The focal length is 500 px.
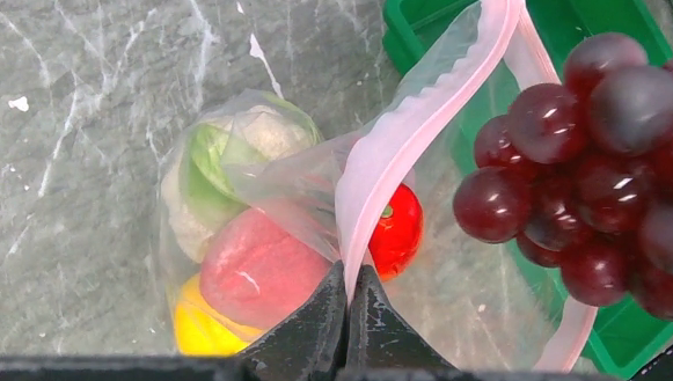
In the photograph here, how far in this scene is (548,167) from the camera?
0.416 ft

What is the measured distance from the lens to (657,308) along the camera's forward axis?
0.381 feet

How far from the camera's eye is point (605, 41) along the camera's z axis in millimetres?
122

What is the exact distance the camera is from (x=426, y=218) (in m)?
0.437

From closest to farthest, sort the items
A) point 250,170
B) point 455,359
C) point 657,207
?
point 657,207, point 250,170, point 455,359

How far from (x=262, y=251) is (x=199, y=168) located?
6.8 cm

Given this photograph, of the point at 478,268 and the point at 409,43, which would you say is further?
the point at 478,268

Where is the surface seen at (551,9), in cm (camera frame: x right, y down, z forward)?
(22.3, -18.7, 50.8)

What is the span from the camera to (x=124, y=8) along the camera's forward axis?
16.20 inches

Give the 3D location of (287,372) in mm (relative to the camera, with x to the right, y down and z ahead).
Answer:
(-7, 27, 73)

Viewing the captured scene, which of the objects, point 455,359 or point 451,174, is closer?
point 455,359

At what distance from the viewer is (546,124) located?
0.383 ft

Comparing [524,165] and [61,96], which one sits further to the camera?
[61,96]

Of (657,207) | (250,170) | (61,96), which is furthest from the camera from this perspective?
(61,96)

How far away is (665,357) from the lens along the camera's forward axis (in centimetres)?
46.9

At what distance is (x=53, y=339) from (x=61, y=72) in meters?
0.196

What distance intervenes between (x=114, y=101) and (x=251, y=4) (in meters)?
0.138

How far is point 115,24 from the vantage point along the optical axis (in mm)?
408

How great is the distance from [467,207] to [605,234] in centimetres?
3.6

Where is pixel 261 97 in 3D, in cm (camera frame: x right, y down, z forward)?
(-5.8, -7.2, 40.0)

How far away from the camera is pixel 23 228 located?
0.368 meters

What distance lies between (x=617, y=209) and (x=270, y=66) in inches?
14.08

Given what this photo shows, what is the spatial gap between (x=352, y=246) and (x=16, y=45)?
0.373m
